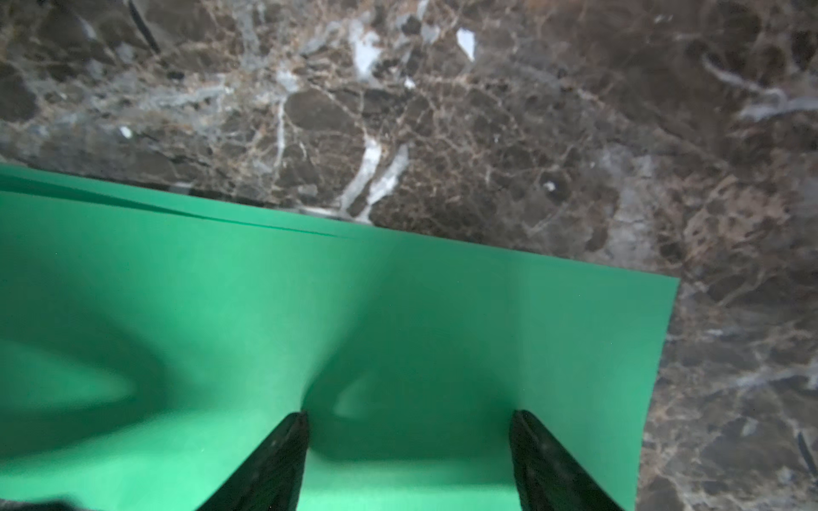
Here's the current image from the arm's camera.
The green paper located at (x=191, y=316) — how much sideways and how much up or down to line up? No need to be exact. 7 centimeters to the left and 3 centimeters up.
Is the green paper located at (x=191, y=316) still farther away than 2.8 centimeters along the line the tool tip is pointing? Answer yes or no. No
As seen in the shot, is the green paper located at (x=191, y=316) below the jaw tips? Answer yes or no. No.
